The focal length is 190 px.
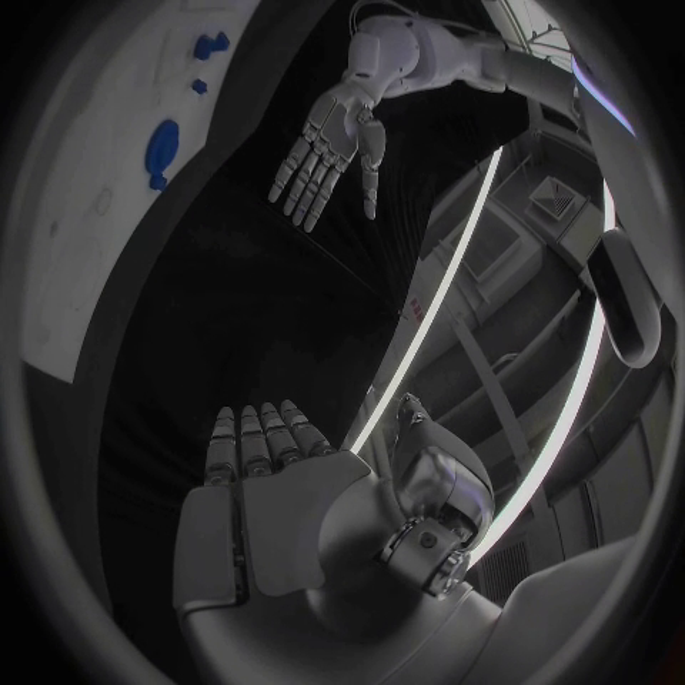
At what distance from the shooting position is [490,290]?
6.499 feet
